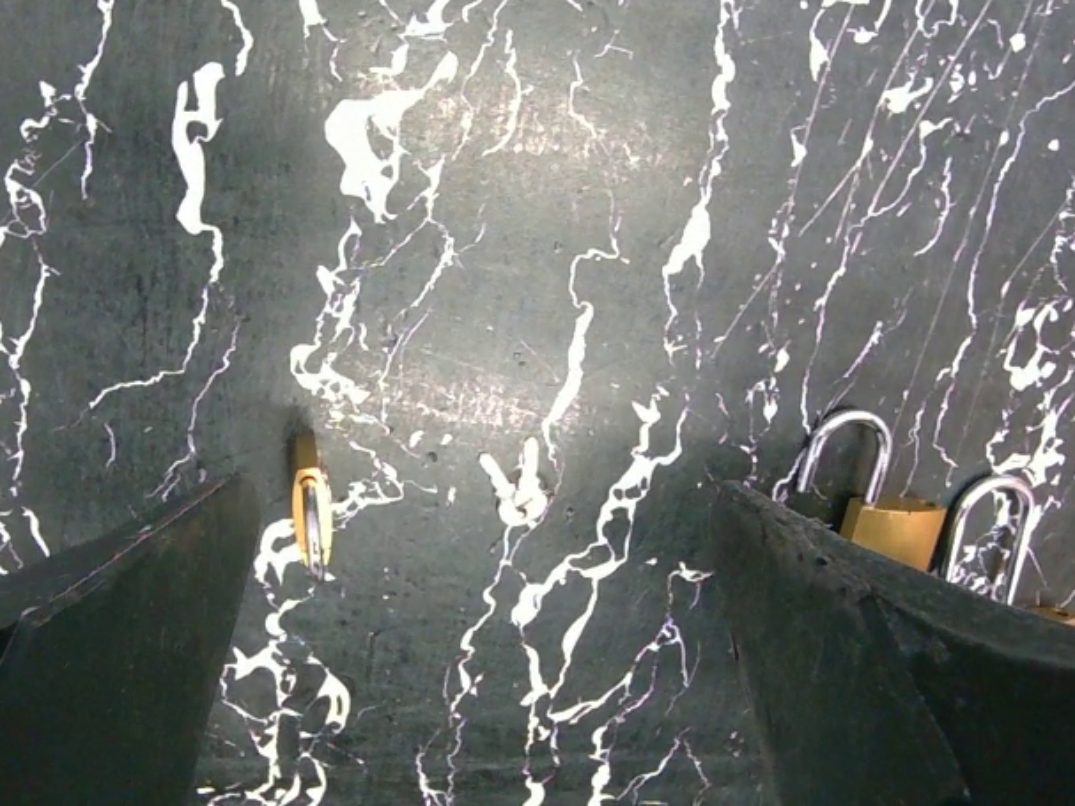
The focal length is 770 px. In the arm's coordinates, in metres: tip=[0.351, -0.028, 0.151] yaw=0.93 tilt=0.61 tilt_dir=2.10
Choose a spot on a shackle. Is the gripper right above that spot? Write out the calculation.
Shackle: pixel (843, 417)
Where the gripper would land: (382, 323)
Error right in the picture ~ 0.199 m
Error up in the picture ~ -0.053 m
Picture right, in the arm's axes = (cos(yaw), sin(yaw)) = (cos(0.93), sin(0.93)) = (0.598, 0.802)
Picture up, in the arm's axes = (-sin(yaw), cos(yaw)) = (-0.802, 0.598)
Move = error right * picture right + error up * picture up = 0.199 * (0.598, 0.802) + (-0.053) * (-0.802, 0.598) = (0.162, 0.128) m
Goal = tip + move = (0.351, -0.028) + (0.162, 0.128) = (0.513, 0.100) m
Length of the move = sqrt(0.162**2 + 0.128**2) = 0.206 m
Lined up (within 0.02 m)? 0.206 >= 0.02, so no
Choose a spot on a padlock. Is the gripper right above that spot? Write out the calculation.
Padlock: pixel (891, 523)
Where the gripper would land: (382, 323)
Error right in the picture ~ 0.221 m
Error up in the picture ~ -0.099 m
Picture right, in the arm's axes = (cos(yaw), sin(yaw)) = (cos(0.93), sin(0.93)) = (0.598, 0.802)
Picture up, in the arm's axes = (-sin(yaw), cos(yaw)) = (-0.802, 0.598)
Move = error right * picture right + error up * picture up = 0.221 * (0.598, 0.802) + (-0.099) * (-0.802, 0.598) = (0.212, 0.118) m
Goal = tip + move = (0.351, -0.028) + (0.212, 0.118) = (0.563, 0.090) m
Length of the move = sqrt(0.212**2 + 0.118**2) = 0.243 m
Lined up (within 0.02 m)? 0.243 >= 0.02, so no
